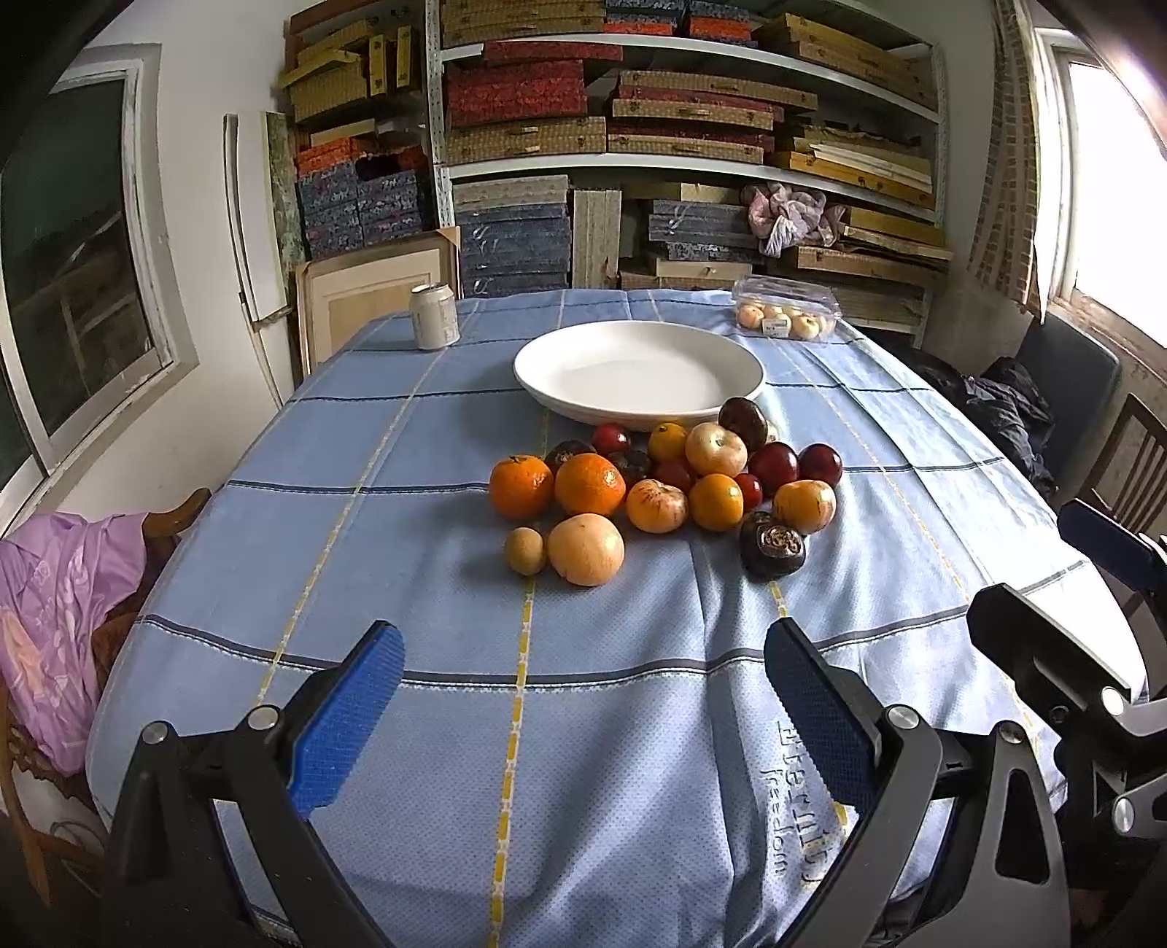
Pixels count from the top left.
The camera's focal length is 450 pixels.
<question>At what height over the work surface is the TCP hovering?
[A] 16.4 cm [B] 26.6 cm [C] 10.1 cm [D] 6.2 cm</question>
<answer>C</answer>
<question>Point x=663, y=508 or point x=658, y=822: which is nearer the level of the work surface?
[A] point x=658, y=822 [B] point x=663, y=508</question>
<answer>A</answer>
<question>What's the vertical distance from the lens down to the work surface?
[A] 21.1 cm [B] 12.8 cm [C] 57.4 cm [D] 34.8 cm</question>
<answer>A</answer>
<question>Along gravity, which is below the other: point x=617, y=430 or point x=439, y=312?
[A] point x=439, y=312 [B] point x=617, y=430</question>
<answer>B</answer>
